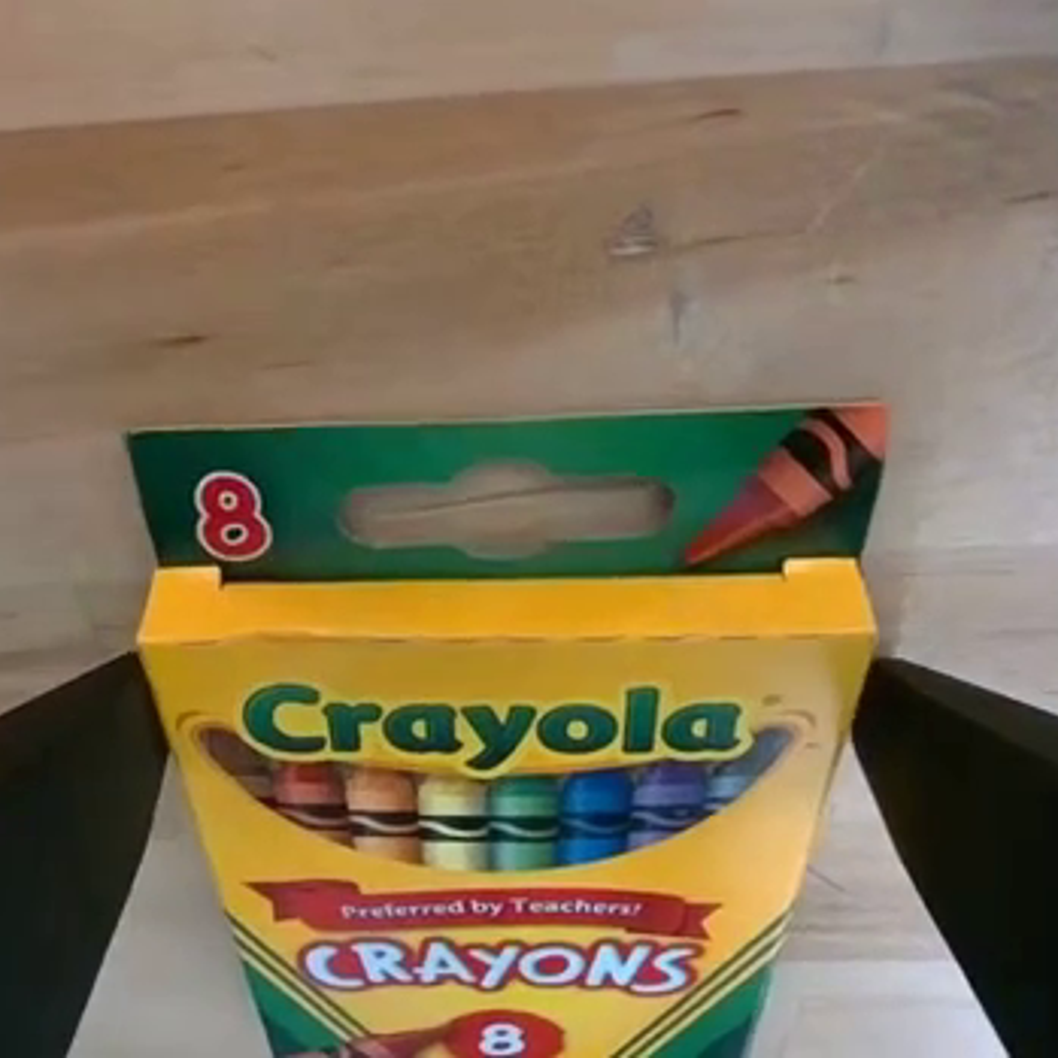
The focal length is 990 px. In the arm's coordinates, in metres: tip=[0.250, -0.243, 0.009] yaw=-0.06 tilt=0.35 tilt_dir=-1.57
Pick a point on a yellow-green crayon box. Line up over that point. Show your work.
Yellow-green crayon box: pixel (507, 786)
Going straight down, the gripper lands at: (517, 695)
Offset right in the image ~ -0.002 m
Offset up in the image ~ -0.001 m
Image right, in the arm's axes = (cos(yaw), sin(yaw)) = (cos(-0.06), sin(-0.06)) = (0.998, -0.060)
Image up, in the arm's axes = (-sin(yaw), cos(yaw)) = (0.060, 0.998)
Move = offset right * image right + offset up * image up = -0.002 * (0.998, -0.060) + (-0.001) * (0.060, 0.998) = (-0.002, -0.001) m
Target = tip + move = (0.250, -0.243) + (-0.002, -0.001) = (0.248, -0.244) m
Distance to move = sqrt((-0.002)**2 + (-0.001)**2) = 0.002 m
Lined up already (within 0.02 m)? 0.002 < 0.02, so yes
